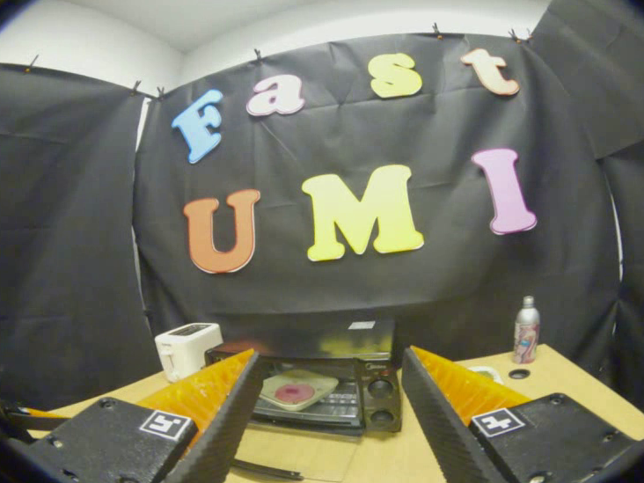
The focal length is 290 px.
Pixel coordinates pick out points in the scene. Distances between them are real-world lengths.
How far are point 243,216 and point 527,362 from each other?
40.09 inches

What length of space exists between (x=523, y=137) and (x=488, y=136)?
132 millimetres

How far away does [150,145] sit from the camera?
1.115 metres

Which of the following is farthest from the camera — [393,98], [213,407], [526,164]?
[393,98]

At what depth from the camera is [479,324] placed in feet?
2.416

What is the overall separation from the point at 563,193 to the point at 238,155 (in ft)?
3.827

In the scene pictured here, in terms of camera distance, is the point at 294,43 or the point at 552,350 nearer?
the point at 552,350

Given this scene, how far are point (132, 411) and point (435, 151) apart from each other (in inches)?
37.50

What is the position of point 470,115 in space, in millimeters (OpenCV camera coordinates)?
(497, -484, 775)

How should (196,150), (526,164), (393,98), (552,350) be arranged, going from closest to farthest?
1. (552,350)
2. (526,164)
3. (393,98)
4. (196,150)

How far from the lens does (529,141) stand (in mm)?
700

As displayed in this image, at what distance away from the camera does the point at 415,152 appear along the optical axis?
842mm

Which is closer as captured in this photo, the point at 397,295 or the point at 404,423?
the point at 404,423

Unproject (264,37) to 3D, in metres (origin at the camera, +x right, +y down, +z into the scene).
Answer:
(-0.355, -1.397, 1.257)

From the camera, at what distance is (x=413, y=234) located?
0.822m

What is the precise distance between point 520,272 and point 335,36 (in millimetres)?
1430

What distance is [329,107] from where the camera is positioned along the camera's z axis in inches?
36.84

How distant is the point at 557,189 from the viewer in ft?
2.193

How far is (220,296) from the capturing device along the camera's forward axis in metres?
0.969

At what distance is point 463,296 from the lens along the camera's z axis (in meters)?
0.759

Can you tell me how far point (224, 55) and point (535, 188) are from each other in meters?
1.825

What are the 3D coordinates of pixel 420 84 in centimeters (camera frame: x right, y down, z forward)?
(35.7, -65.9, 84.9)

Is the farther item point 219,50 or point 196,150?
point 219,50
